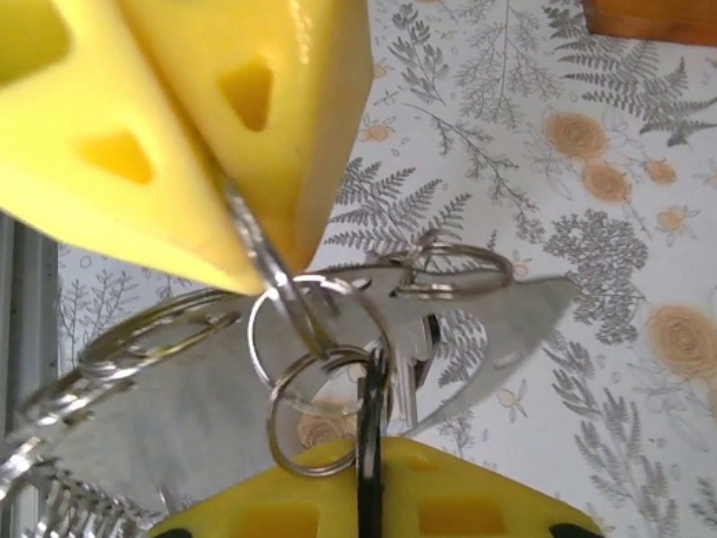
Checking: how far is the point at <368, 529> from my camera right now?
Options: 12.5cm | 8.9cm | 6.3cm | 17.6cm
6.3cm
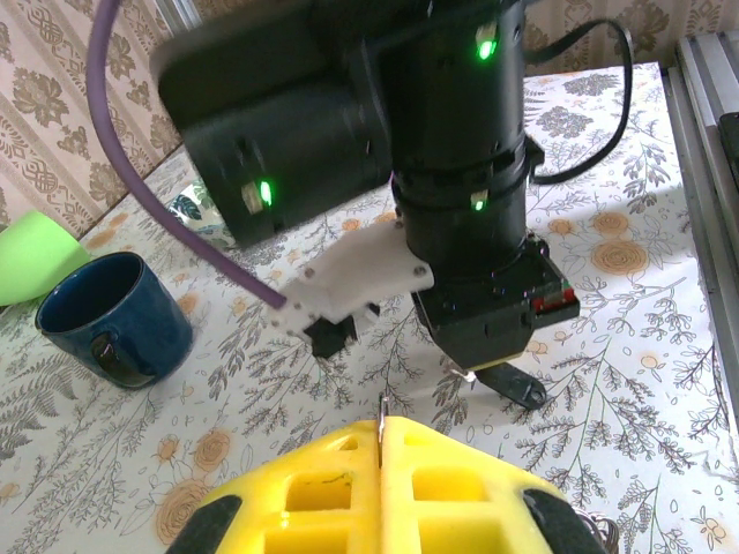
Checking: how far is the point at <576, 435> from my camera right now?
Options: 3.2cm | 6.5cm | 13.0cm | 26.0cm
26.0cm
